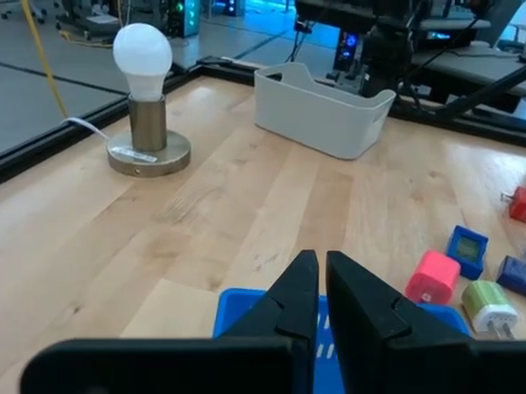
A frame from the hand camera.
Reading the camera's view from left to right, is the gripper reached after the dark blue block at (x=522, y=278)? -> no
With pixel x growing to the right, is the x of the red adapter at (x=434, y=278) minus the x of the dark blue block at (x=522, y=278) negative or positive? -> negative
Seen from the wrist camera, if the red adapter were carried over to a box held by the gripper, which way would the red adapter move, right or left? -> left
